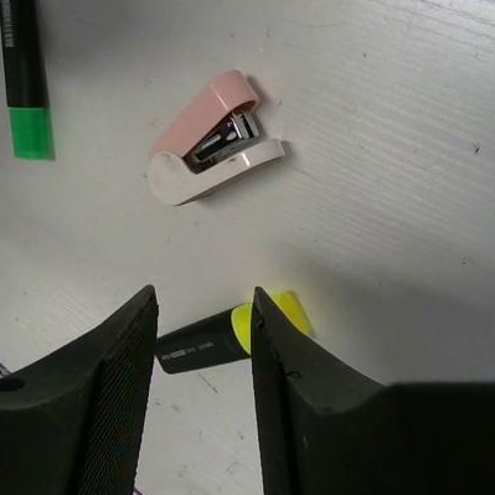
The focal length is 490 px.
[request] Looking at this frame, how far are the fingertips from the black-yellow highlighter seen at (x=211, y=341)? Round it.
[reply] I'd put it at 5 in.
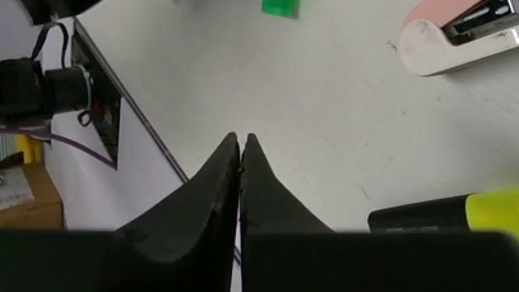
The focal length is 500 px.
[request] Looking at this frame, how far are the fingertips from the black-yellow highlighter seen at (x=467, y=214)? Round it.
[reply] I'd put it at 5 in.
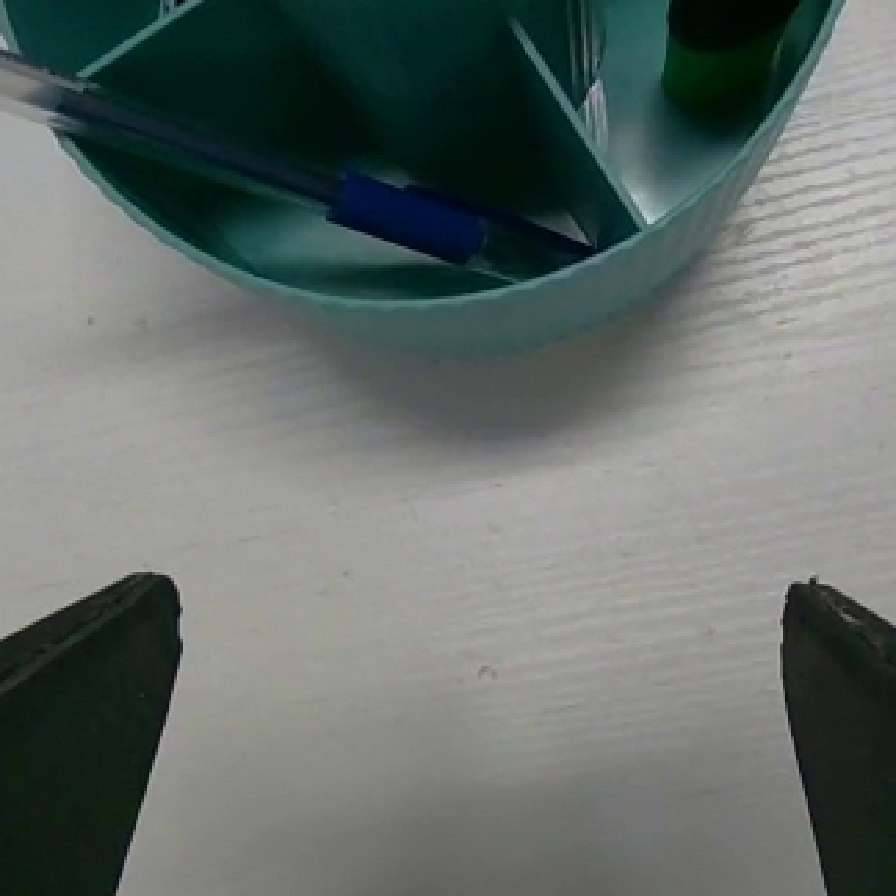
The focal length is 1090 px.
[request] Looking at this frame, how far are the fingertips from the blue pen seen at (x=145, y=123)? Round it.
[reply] I'd put it at 4 in.
